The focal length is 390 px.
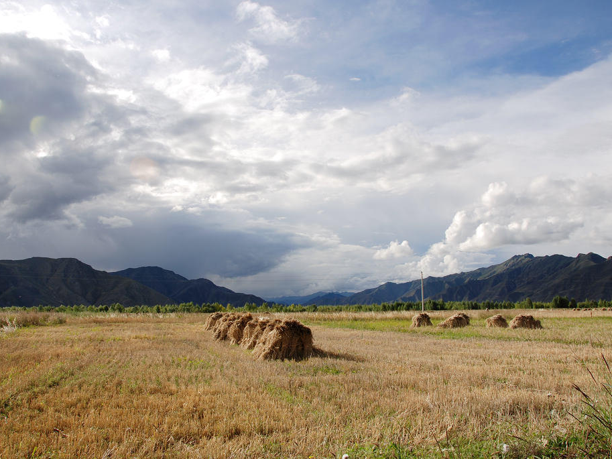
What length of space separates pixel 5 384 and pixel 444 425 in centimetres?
1237

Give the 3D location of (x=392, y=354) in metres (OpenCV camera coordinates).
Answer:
(4.11, 5.95, 18.33)

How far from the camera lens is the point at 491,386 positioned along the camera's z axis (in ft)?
37.2

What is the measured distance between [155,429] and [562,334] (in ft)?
97.6

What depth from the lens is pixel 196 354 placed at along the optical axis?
60.5 ft

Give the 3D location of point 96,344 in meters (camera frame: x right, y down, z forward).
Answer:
(-11.94, 6.60, 22.35)

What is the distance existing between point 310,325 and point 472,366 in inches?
1259

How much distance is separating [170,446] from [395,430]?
14.1ft

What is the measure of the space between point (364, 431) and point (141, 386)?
7196mm

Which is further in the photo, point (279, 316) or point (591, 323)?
point (279, 316)

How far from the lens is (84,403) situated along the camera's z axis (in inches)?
391

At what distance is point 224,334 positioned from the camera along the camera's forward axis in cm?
2627

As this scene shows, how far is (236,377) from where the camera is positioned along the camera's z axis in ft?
42.0

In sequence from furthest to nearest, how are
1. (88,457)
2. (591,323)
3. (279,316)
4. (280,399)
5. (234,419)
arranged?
(279,316) → (591,323) → (280,399) → (234,419) → (88,457)

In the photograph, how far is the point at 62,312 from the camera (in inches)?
2336

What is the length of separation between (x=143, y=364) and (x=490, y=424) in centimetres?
1282

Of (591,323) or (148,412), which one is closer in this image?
(148,412)

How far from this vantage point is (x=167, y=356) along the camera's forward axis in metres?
17.8

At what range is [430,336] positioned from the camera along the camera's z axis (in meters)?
29.0

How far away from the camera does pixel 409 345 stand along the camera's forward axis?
22.3 meters

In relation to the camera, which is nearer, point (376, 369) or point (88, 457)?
point (88, 457)

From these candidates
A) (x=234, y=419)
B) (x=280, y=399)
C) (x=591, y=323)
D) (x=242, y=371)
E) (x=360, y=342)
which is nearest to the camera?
(x=234, y=419)

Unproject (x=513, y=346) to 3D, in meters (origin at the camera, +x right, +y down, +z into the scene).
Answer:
(11.72, 6.68, 21.76)
